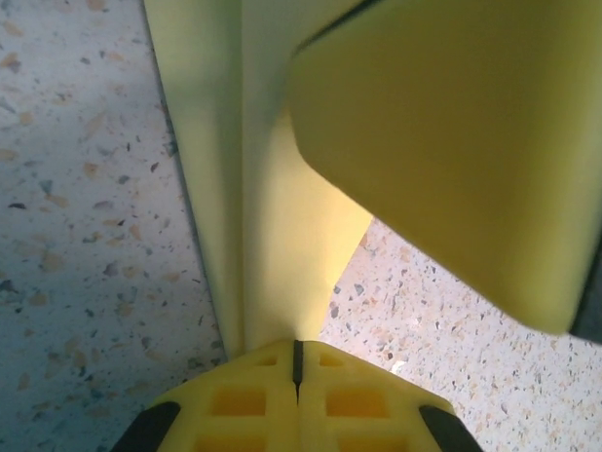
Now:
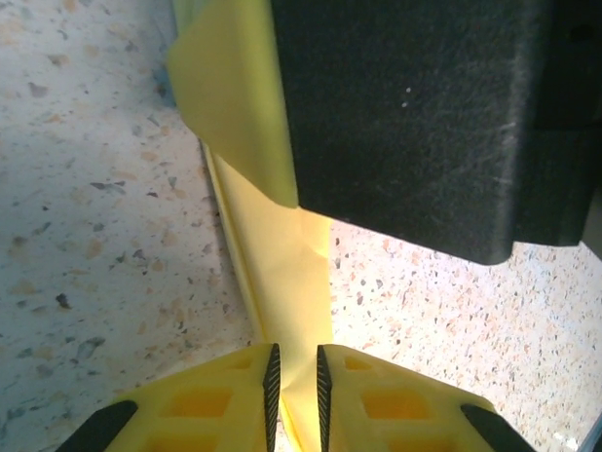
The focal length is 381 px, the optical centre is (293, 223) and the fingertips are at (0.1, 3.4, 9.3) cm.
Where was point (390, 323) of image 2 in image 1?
[377, 335]
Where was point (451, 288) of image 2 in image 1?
[455, 285]
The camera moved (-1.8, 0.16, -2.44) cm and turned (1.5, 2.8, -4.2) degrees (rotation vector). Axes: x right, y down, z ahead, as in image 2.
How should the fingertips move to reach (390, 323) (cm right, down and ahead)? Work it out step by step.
Match in image 1: (377, 335)
Lens distortion: small
With the camera's turn undone = (377, 335) rotated by (-1.5, -2.8, 4.2) degrees = (350, 350)
Shift in x = 350 − 390 = -40 px
Pixels from centre = 350 − 293 = 57 px
Depth = (focal length × move right − pixels from centre × move ahead) / shift = (381 × (-1.8) − 57 × (-2.44)) / (-40) = (-685.8 − (-139.08)) / (-40) = -546.72 / (-40) = 13.7 cm
Right of the camera = (x − centre x) × depth / focal length = (390 − 293) × 13.7 / 381 = 3.5 cm
Down from the camera = (y − centre y) × depth / focal length = (323 − 223) × 13.7 / 381 = 3.6 cm
From the fingertips = (right, down, depth) − fingertips = (3.5, 3.6, 13.7) − (0.1, 3.4, 9.3) = (3.4, 0.2, 4.4) cm
If I closed now, would that point be between the fingertips? no
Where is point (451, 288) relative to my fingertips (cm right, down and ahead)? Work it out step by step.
Match in image 1: (455, 285)
Lens distortion: small
With the camera's turn undone = (455, 285) rotated by (-1.5, -2.8, 4.2) degrees = (429, 305)
Shift in x = 429 − 451 = -22 px
Pixels from centre = 429 − 293 = 136 px
Depth = (focal length × move right − pixels from centre × move ahead) / shift = (381 × (-1.8) − 136 × (-2.44)) / (-22) = (-685.8 − (-331.84)) / (-22) = -353.96 / (-22) = 16.1 cm
Right of the camera = (x − centre x) × depth / focal length = (451 − 293) × 16.1 / 381 = 6.7 cm
Down from the camera = (y − centre y) × depth / focal length = (288 − 223) × 16.1 / 381 = 2.7 cm
From the fingertips = (right, down, depth) − fingertips = (6.7, 2.7, 16.1) − (0.1, 3.4, 9.3) = (6.6, -0.7, 6.8) cm
If I closed now, would that point be between the fingertips? no
